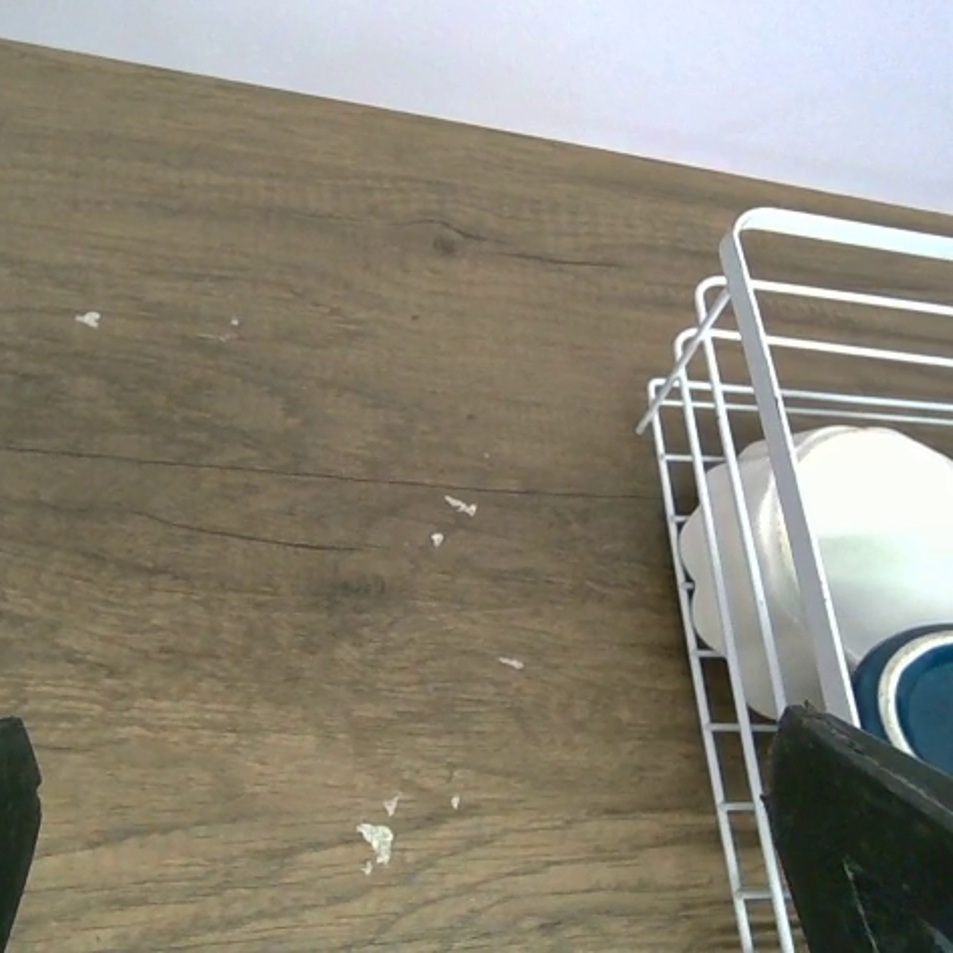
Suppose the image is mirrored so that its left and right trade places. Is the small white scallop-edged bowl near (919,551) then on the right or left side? left
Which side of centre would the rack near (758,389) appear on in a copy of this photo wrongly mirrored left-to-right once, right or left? left
